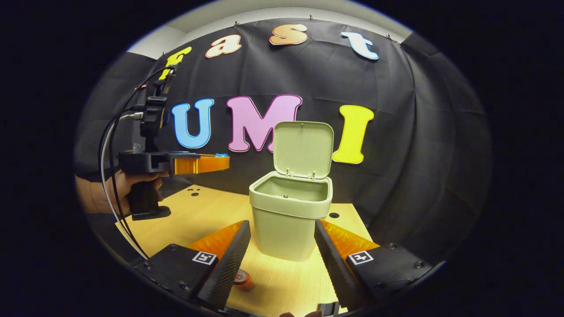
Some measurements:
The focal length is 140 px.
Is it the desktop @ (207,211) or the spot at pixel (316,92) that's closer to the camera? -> The spot at pixel (316,92).
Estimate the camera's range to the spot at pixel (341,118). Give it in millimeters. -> About 542 millimeters.
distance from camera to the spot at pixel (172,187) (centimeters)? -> About 70 centimeters.
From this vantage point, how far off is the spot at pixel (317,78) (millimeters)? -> About 495 millimeters.
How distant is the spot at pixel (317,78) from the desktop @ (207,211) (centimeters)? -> About 88 centimeters.
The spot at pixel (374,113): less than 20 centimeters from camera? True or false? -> False.
